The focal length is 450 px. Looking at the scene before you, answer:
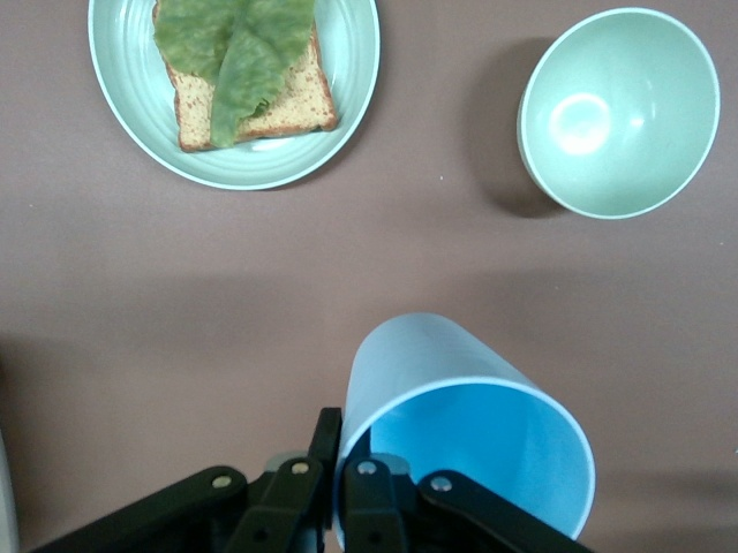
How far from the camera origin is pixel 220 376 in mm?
382

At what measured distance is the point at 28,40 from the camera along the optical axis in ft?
1.057

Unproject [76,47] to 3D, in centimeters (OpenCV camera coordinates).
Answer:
(-21.6, -17.1, 32.4)

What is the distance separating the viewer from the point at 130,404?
385 mm

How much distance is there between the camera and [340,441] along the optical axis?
135 mm

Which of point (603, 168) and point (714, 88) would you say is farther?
point (603, 168)

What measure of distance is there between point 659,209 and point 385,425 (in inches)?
12.09

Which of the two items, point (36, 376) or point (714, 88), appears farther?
point (36, 376)

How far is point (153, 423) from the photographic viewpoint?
389mm

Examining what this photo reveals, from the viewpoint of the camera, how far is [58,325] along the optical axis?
368mm

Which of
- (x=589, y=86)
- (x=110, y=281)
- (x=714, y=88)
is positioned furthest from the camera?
(x=110, y=281)

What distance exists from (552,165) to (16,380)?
0.474m

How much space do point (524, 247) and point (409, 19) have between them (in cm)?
19.6

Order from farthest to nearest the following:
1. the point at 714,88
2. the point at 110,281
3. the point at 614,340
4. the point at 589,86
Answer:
the point at 614,340
the point at 110,281
the point at 589,86
the point at 714,88

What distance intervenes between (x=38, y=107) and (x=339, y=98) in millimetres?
226

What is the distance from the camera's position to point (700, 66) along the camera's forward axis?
11.53 inches

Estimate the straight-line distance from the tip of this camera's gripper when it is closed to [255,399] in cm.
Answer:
24.5

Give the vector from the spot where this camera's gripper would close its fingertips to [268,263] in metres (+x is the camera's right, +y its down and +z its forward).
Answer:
(-0.075, -0.077, 0.199)

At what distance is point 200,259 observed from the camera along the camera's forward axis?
0.361 metres

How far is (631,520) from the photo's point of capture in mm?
428

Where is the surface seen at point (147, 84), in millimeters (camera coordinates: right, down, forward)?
(-164, -143, 322)

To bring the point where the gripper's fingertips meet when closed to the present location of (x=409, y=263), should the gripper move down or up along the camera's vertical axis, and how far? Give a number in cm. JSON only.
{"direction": "up", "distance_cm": 7.7}

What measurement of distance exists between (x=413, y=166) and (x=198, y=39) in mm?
174

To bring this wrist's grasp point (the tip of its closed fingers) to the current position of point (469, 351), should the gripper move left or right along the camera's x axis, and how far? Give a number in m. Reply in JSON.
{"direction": "right", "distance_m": 0.044}

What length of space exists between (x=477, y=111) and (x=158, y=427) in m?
0.378

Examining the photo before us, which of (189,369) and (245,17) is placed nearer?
(245,17)

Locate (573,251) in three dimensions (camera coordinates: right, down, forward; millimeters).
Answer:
(167, -25, 370)
